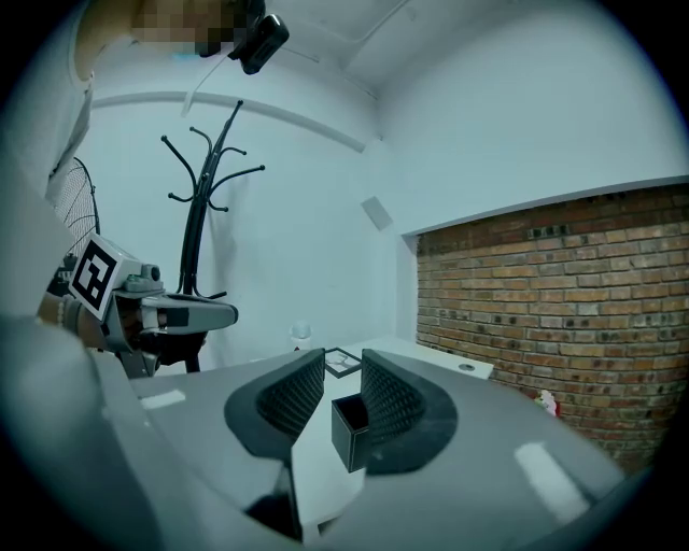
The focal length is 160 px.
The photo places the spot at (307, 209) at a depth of 32.3 inches.
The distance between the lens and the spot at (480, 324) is 25.5 inches.
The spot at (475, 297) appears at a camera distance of 27.2 inches.
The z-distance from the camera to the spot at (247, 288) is 25.6 inches.
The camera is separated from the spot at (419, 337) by 37.1 inches.
